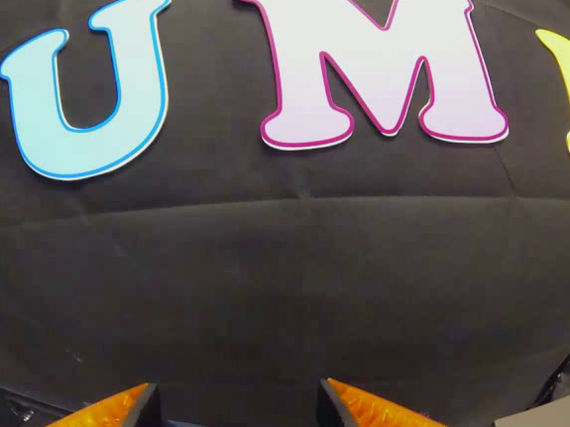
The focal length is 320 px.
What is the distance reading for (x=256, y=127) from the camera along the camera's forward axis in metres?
0.38

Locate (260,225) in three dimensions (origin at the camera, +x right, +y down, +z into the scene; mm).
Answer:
(-31, 17, 412)

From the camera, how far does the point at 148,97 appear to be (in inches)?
14.65

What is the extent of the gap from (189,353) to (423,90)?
567mm

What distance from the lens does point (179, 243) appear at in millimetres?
421

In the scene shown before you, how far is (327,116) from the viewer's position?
0.38 metres

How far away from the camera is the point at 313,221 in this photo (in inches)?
16.12

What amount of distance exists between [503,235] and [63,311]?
2.433 feet

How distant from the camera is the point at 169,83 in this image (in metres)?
0.37

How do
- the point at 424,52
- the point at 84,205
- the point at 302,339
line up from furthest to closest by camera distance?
1. the point at 302,339
2. the point at 84,205
3. the point at 424,52

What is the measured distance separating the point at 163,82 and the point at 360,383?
60.7cm

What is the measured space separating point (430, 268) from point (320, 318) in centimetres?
17.8

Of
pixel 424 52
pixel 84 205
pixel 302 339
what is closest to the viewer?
pixel 424 52

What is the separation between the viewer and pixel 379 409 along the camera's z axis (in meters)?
0.10

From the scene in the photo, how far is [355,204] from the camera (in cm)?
40.3

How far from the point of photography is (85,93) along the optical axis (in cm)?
36.7

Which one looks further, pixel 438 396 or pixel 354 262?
pixel 438 396

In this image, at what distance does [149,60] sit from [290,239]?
33.2 centimetres

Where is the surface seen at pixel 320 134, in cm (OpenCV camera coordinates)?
(4.5, -11.1, 38.4)

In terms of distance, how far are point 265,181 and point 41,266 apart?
417 millimetres

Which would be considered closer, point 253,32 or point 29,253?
point 253,32

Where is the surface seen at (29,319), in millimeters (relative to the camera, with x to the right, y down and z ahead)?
(-509, 229, 467)

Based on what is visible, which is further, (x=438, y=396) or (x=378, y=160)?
(x=438, y=396)
